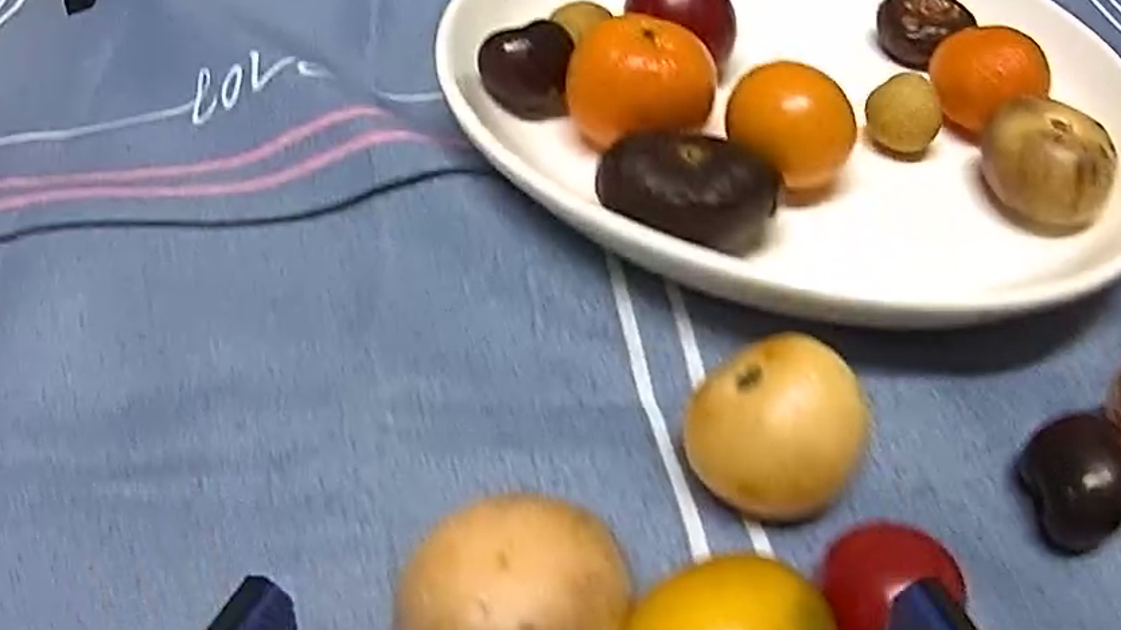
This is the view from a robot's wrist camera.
**Compared with the red tomato near column 875, row 563, is the dark wrinkled fruit near column 689, row 186 further right or left in the photo?**
Left

**From the red tomato near column 875, row 563, which vertical direction in the image leads to the dark wrinkled fruit near column 689, row 186? Say up or down.**
Up

**left or right: which way does the round tan fruit near column 517, row 594 go to reach the dark wrinkled fruit near column 689, row 186?**
Right

